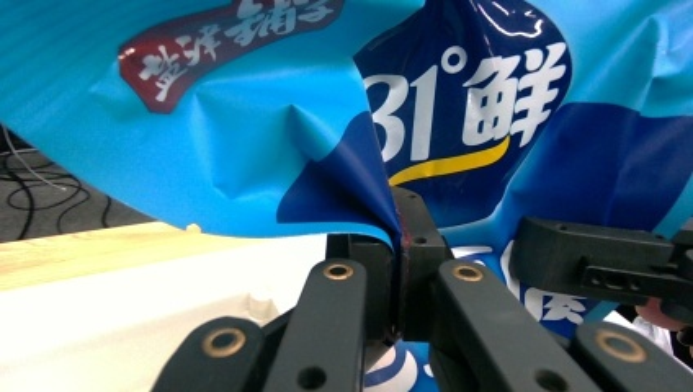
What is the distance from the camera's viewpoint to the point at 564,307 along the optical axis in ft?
0.412

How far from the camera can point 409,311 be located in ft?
0.272

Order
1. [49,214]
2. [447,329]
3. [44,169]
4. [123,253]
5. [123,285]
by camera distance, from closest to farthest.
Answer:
[447,329] < [123,285] < [123,253] < [49,214] < [44,169]

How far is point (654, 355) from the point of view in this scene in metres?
0.053

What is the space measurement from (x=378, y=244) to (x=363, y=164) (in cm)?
1.9

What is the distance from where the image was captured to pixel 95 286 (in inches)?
13.51

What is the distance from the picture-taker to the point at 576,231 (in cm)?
10.8

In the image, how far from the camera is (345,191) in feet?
0.272

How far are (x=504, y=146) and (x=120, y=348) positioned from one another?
0.296 m

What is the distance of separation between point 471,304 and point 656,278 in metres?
0.080

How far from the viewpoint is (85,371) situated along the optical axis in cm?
25.1

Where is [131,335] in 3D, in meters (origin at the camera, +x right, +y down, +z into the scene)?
(-0.165, 0.107, 0.270)

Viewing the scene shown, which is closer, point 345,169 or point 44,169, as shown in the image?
point 345,169

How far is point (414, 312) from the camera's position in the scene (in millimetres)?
83

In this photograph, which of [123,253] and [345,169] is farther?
[123,253]

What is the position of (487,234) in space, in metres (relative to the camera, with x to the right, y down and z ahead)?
(0.048, 0.013, 0.121)

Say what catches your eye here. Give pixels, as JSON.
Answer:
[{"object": "blue film", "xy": [360, 173]}]

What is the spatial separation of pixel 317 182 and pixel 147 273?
0.361 meters
